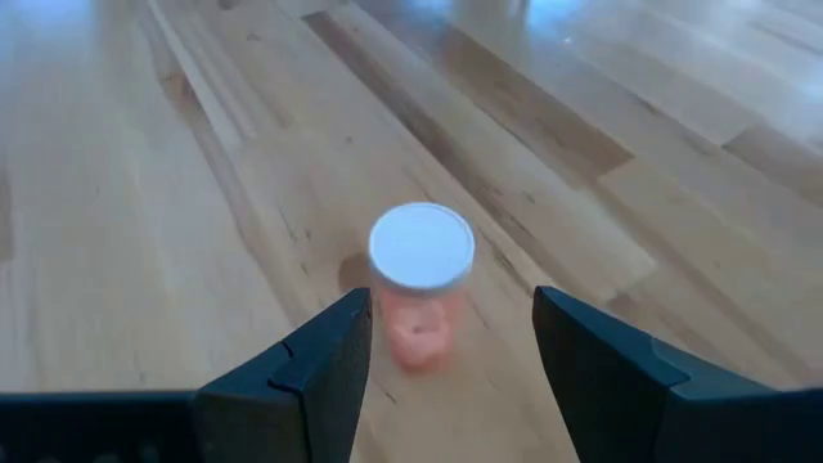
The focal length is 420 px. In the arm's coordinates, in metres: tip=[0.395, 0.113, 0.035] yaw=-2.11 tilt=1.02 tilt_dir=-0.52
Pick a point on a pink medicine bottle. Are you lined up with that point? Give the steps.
Pink medicine bottle: pixel (421, 239)
Going straight down, the gripper lands at: (460, 303)
Offset right in the picture: about -0.010 m
Offset up in the picture: about 0.011 m
Picture right, in the arm's axes = (cos(yaw), sin(yaw)) = (cos(-2.11), sin(-2.11)) = (-0.513, -0.858)
Picture up, in the arm's axes = (-sin(yaw), cos(yaw)) = (0.858, -0.513)
Move = offset right * picture right + offset up * picture up = -0.010 * (-0.513, -0.858) + 0.011 * (0.858, -0.513) = (0.015, 0.003) m
Target = tip + move = (0.395, 0.113) + (0.015, 0.003) = (0.410, 0.116) m
Length of the move = sqrt(0.015^2 + 0.003^2) = 0.015 m
Lined up (within 0.02 m)? 0.015 < 0.02, so yes
